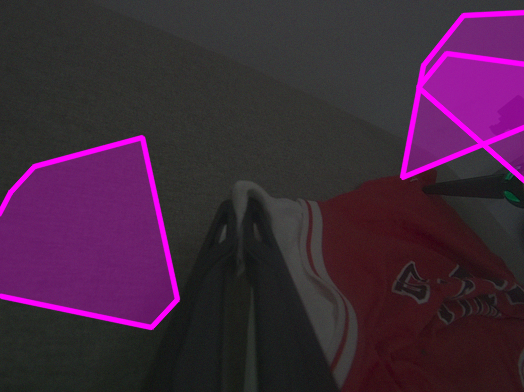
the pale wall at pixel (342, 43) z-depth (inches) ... 21.0
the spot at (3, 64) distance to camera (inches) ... 5.7
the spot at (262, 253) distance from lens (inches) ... 3.0
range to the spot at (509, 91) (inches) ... 29.0
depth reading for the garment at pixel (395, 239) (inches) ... 9.4
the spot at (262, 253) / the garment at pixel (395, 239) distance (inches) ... 7.9
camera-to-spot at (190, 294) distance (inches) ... 2.5
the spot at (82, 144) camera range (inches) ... 5.5
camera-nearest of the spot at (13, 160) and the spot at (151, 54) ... spot at (13, 160)
